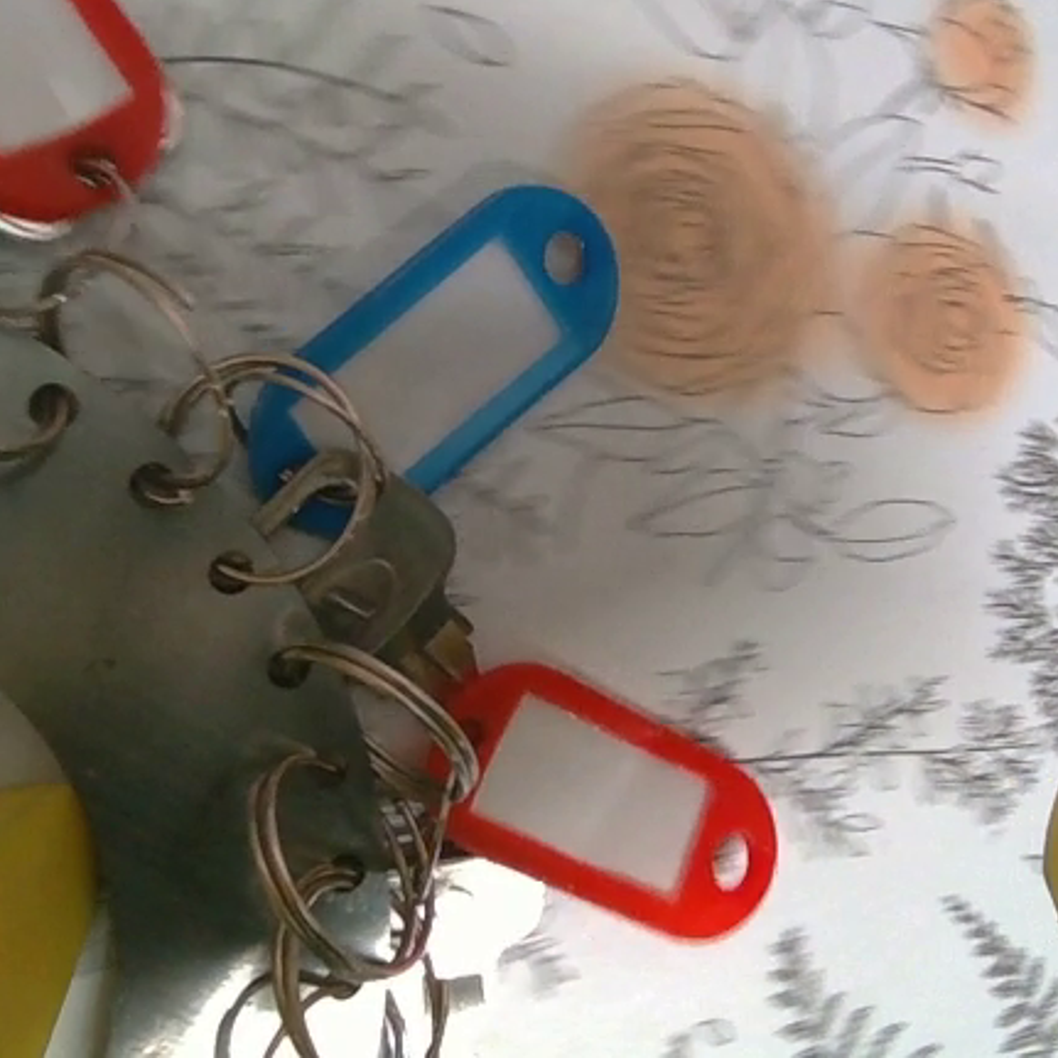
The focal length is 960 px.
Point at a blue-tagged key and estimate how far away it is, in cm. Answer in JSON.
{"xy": [497, 310], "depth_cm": 11.1}
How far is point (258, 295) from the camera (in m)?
0.10
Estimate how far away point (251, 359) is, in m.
0.10
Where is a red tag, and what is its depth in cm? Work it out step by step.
Location: (600, 801)
Edge pixels: (567, 889), (642, 713)
Size in the image = √((642 − 567)² + (889 − 713)²) = 191 px
Real size ≈ 2.3 cm
Distance = focal length × real size ÷ size in the image = 960 × 2.3 ÷ 191 = 11.6 cm
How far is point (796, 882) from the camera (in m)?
0.13
